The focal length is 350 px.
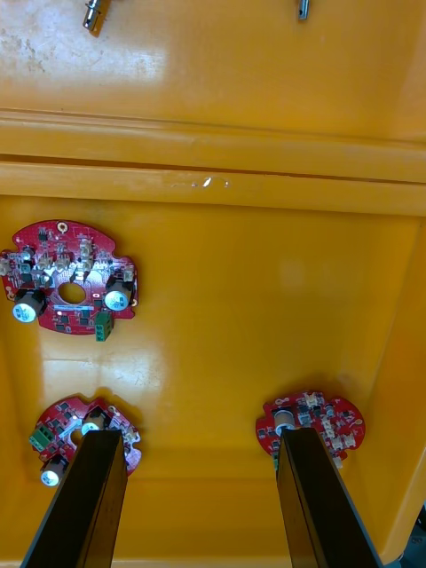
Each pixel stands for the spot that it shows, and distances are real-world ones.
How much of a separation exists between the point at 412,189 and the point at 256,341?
0.152m

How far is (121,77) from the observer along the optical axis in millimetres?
201

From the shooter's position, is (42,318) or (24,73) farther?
(42,318)

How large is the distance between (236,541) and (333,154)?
301 mm

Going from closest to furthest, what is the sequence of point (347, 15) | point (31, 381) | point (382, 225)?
point (347, 15) < point (382, 225) < point (31, 381)

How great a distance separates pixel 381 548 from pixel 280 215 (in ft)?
0.919

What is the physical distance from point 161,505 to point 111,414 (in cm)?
9.9

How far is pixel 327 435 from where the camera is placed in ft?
0.949

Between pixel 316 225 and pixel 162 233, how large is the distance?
105 millimetres

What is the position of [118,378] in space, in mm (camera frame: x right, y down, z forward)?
(-69, 82, 278)

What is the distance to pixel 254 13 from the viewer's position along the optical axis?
0.192 metres

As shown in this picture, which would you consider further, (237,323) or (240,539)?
(240,539)

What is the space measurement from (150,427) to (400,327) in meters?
0.218

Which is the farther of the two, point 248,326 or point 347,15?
point 248,326

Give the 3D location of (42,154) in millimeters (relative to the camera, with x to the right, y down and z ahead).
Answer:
(-72, -54, 155)

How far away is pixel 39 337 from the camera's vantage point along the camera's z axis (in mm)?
262

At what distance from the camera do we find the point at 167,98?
206 millimetres

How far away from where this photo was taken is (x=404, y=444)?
25.2 cm

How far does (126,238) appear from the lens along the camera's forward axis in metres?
0.235

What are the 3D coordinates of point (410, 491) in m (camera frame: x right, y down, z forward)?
(0.149, 0.156, 0.250)

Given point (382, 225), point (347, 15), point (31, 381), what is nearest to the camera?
point (347, 15)

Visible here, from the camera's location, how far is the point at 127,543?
0.277 metres

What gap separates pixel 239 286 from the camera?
253 mm
